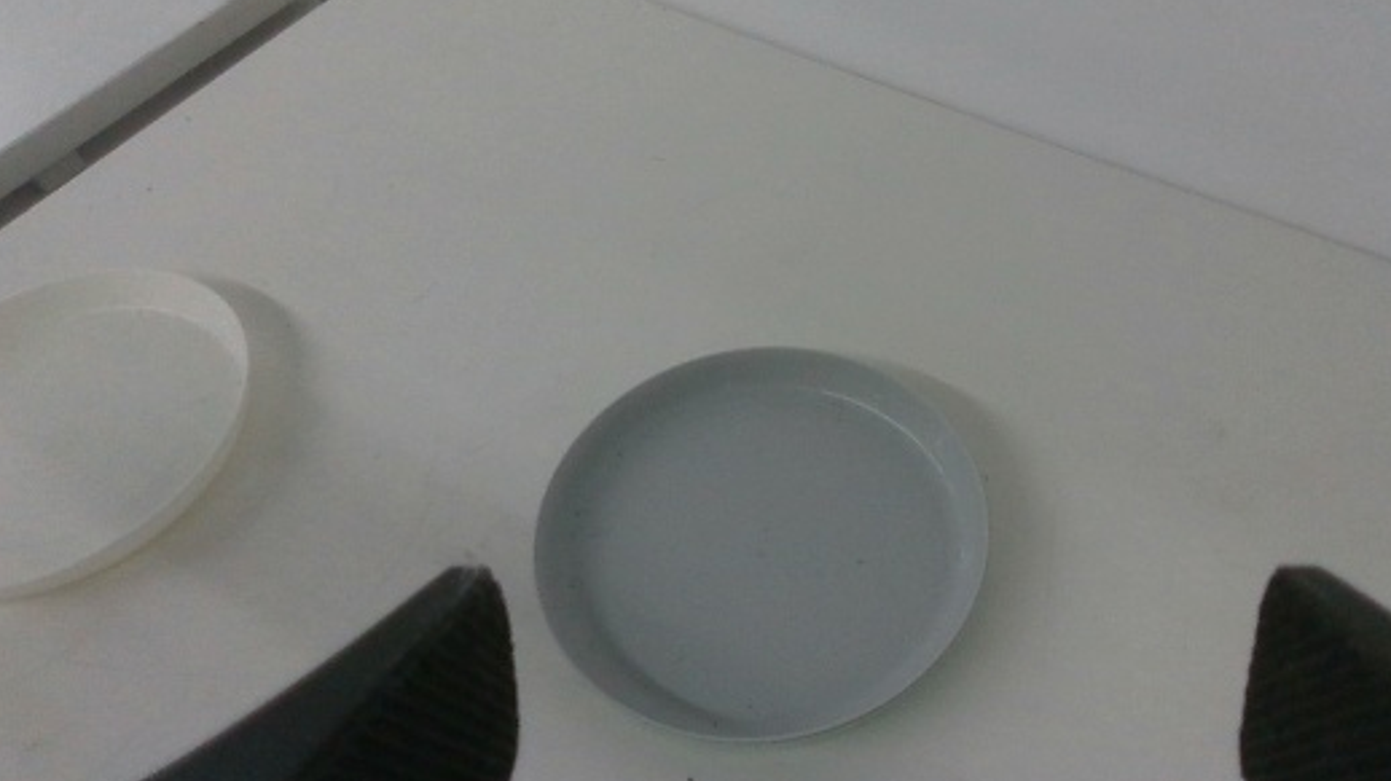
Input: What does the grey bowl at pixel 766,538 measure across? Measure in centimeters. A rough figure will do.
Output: approx. 19 centimetres
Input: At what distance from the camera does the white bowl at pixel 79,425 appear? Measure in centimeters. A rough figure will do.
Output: approx. 58 centimetres
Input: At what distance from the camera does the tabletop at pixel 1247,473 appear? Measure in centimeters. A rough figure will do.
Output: approx. 53 centimetres
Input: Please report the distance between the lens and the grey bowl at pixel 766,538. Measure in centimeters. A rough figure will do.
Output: approx. 52 centimetres
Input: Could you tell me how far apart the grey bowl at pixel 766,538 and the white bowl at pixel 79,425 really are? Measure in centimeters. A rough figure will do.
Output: approx. 34 centimetres
